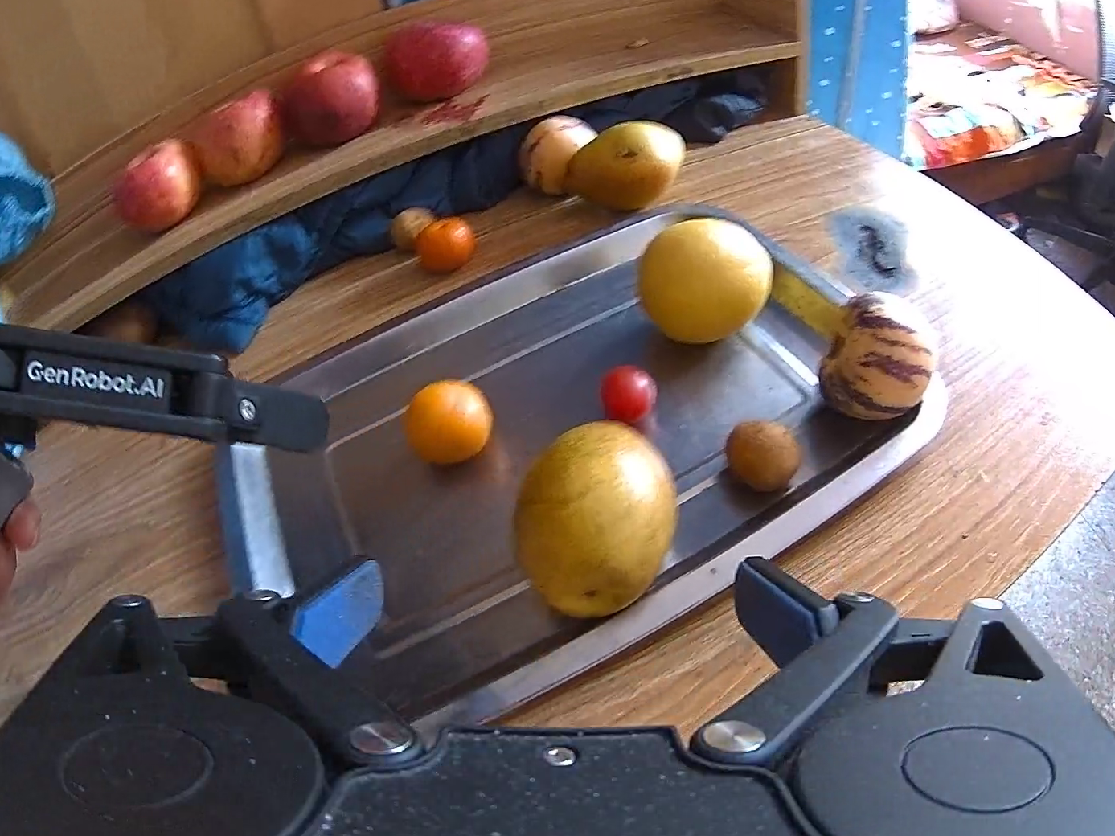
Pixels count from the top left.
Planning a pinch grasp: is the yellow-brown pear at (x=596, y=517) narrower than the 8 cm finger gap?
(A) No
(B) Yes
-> B
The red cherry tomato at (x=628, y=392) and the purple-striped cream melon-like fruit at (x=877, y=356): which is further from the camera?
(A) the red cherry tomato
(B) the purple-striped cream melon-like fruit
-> A
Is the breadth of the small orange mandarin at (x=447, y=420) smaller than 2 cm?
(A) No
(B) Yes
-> A
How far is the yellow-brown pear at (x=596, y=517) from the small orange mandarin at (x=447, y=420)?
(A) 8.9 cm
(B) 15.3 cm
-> A
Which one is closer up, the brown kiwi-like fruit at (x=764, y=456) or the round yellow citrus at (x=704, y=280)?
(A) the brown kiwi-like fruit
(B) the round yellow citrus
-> A
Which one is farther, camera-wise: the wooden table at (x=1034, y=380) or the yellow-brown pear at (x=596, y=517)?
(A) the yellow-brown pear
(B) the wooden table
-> B
